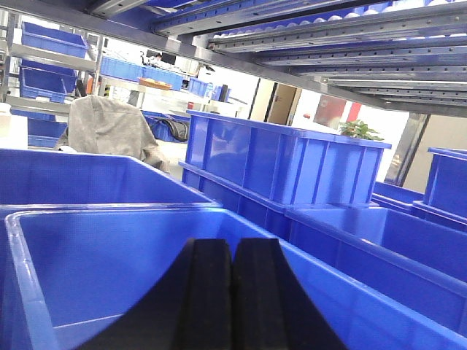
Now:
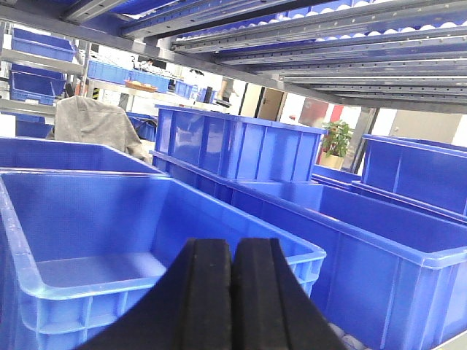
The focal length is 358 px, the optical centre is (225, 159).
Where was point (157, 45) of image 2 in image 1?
[193, 43]
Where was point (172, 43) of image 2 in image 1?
[209, 41]
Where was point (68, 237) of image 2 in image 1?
[102, 290]
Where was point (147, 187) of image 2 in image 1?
[195, 222]
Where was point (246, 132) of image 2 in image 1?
[306, 149]
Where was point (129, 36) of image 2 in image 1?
[163, 33]
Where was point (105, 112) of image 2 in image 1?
[121, 112]
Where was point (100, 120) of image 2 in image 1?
[115, 121]
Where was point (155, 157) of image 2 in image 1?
[185, 170]
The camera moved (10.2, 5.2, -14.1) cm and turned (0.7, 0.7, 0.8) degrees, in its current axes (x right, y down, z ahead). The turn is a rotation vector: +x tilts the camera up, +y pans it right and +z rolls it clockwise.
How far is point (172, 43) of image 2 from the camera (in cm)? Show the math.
Same point in image 1: (209, 41)
Lens distortion: small
Corrected for the turn = (209, 41) rotated by (-0.7, -0.7, -0.8) degrees = (203, 46)
Disparity in x = 203 - 172 = 31 px
Pixels from centre = 203 - 225 = -22 px
Depth = (focal length * move right - pixels from centre * move ahead) / disparity = (358 * 10.2 - (-22) * (-14.1)) / 31 = (3651.6 - 310.2) / 31 = 3341.4 / 31 = 107.8 cm
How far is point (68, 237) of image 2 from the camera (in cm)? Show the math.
Same point in image 1: (102, 290)
Lens distortion: small
Corrected for the turn = (102, 290) rotated by (-0.7, -0.7, -0.8) degrees = (98, 297)
Disparity in y = 297 - 237 = 60 px
Pixels from centre = 297 - 159 = 138 px
Depth = (focal length * move down - pixels from centre * move ahead) / disparity = (358 * 5.2 - 138 * (-14.1)) / 60 = (1861.6 - (-1945.8)) / 60 = 3807.4 / 60 = 63.5 cm
